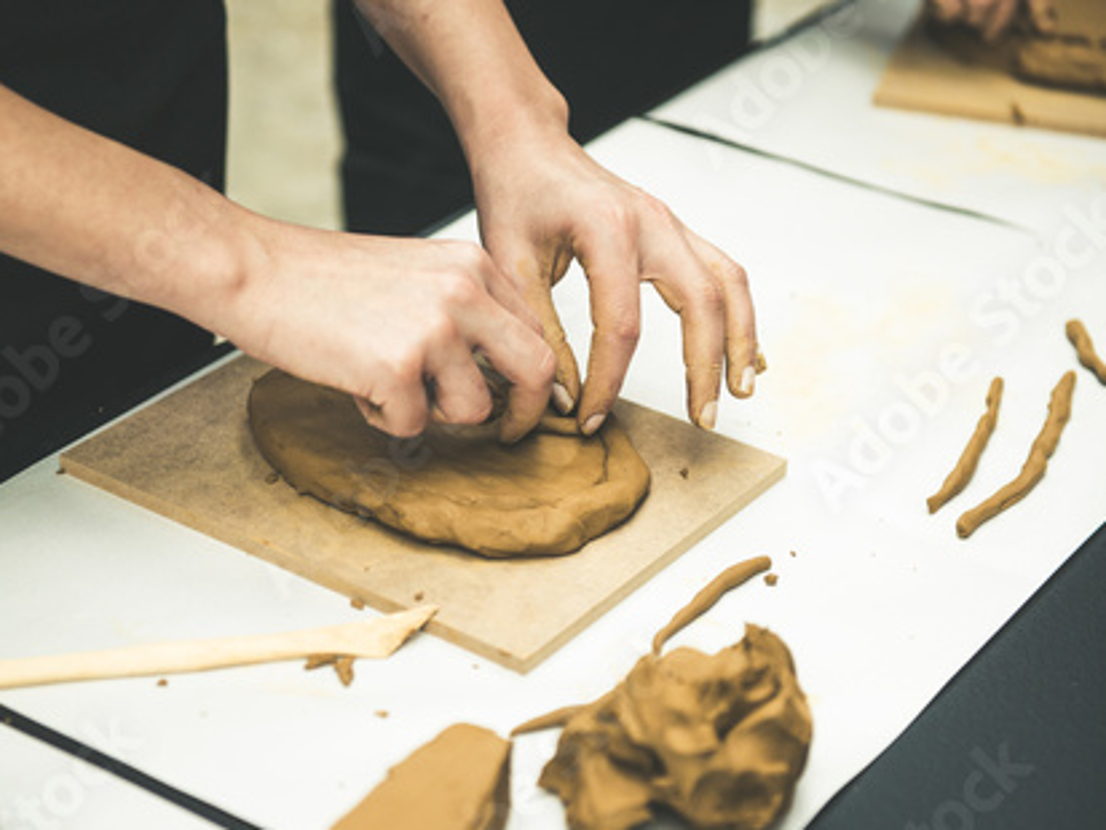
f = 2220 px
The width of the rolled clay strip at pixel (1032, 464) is 0.9 centimetres.
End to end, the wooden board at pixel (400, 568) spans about 29.1 centimetres.
